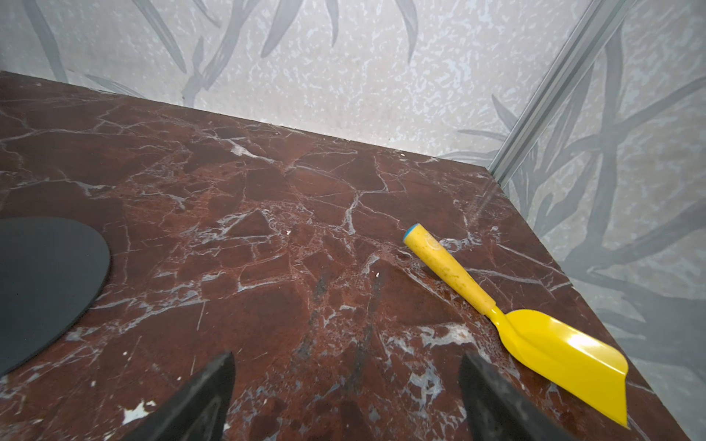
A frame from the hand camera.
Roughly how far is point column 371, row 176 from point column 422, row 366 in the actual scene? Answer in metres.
0.254 metres.
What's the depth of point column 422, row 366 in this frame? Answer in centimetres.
19.7 centimetres.
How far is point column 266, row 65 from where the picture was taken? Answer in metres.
0.413 metres.
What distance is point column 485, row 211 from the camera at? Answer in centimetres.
37.6 centimetres.
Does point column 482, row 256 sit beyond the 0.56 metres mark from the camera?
No.
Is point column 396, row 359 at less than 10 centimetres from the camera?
No.
